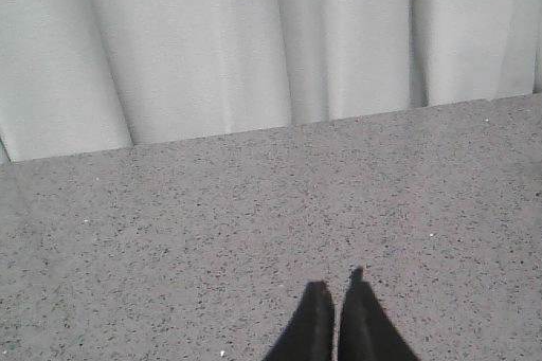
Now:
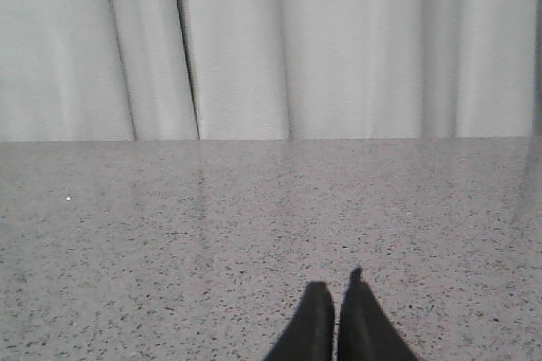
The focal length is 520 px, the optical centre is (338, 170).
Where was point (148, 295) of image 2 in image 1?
out of view
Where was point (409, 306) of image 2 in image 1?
out of view
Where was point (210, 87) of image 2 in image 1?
[6, 100]
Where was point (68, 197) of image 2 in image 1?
out of view
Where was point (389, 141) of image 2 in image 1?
[253, 138]
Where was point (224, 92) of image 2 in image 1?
[28, 104]
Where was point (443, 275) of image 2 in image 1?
out of view
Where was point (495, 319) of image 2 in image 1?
out of view
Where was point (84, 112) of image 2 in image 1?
out of view
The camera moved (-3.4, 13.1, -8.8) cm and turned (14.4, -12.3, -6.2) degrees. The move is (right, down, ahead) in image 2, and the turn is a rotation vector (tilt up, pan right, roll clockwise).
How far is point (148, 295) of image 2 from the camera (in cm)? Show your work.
In image 1: out of view, so can't triangulate
Depth ~ 30.9 cm
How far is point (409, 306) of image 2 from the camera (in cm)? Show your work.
In image 1: out of view, so can't triangulate
Depth ~ 29.6 cm
